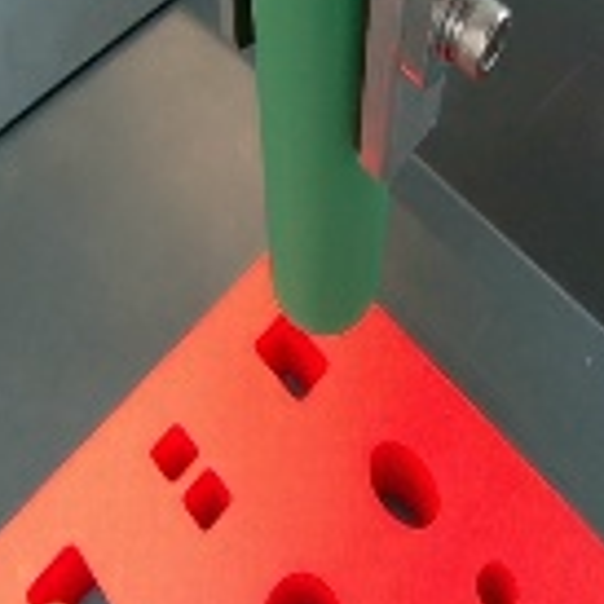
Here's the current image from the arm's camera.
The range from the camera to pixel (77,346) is 42.2 cm.
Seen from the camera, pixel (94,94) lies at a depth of 50.9 cm.
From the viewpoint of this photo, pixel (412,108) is 12.6 cm away.
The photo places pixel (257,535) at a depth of 32.5 cm.
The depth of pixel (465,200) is 46.6 cm.
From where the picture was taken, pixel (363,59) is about 12.7 cm away.
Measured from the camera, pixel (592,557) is 32.1 cm away.
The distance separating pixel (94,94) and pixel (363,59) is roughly 42.6 cm.
